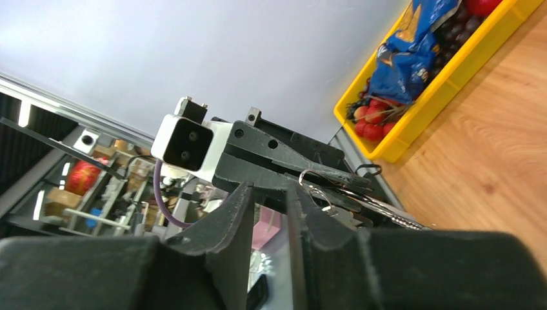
Let me check the distance from pixel <148, 130> to pixel <449, 35>. Report lengths in centimetres.

69.4 centimetres

Which sits further from the lens, pixel <357, 134> or pixel <449, 35>?

pixel <357, 134>

From this vantage point, how far off is pixel <119, 159> in centimetres?

417.3 centimetres

distance camera pixel <148, 130>
Report lengths in centimetres.

73.3 centimetres

What's the camera depth reading for pixel <35, 97> in centimetres?

64.4 centimetres

